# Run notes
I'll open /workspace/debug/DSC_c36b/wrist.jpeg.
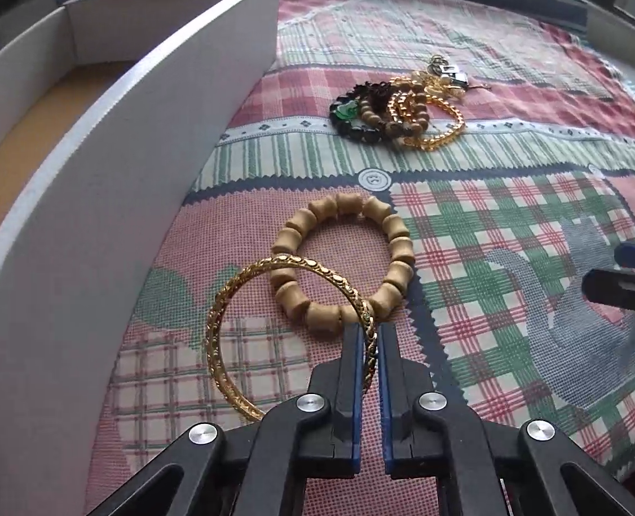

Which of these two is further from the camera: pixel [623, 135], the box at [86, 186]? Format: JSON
{"result": "pixel [623, 135]"}

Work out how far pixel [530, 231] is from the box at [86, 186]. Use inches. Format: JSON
{"result_in": 11.1}

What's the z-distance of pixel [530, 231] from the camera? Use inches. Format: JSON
{"result_in": 9.0}

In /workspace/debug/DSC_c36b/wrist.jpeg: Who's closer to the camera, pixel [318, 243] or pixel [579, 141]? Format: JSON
{"result": "pixel [318, 243]"}

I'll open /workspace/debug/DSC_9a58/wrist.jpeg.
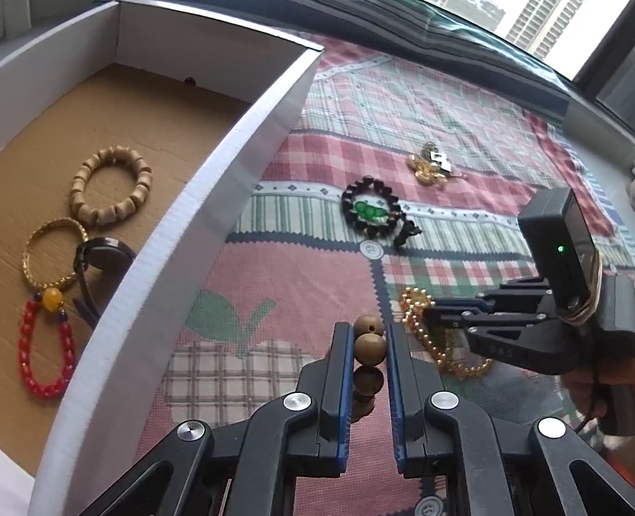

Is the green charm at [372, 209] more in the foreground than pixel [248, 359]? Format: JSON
{"result": false}

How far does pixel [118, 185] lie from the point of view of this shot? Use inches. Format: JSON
{"result_in": 11.4}

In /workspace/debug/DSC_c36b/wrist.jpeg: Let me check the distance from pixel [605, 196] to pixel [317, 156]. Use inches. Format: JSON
{"result_in": 10.8}

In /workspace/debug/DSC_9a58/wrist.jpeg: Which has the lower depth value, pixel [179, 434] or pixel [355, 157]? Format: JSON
{"result": "pixel [179, 434]"}

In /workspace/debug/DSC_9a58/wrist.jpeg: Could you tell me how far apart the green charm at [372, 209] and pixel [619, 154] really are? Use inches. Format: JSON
{"result_in": 51.0}

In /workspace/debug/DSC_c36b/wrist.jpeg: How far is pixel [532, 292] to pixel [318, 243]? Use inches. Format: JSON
{"result_in": 5.7}

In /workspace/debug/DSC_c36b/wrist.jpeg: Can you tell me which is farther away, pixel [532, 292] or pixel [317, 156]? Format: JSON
{"result": "pixel [317, 156]"}

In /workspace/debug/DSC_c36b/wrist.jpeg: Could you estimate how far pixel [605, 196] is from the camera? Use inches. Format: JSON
{"result_in": 9.6}

